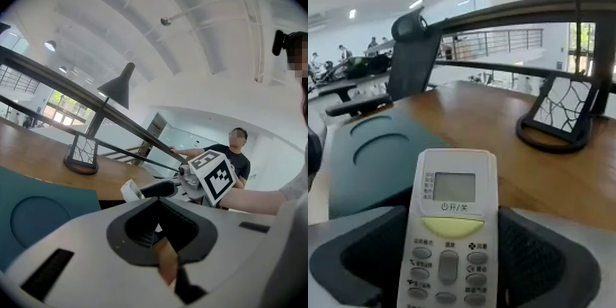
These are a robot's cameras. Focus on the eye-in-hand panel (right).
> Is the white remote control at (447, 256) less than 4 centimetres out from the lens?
No.
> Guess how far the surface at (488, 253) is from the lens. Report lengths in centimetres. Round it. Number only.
9
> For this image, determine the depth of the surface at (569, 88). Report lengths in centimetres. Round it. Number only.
31
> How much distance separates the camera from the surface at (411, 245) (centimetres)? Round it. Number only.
9
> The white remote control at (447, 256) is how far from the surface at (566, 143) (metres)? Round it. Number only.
0.28
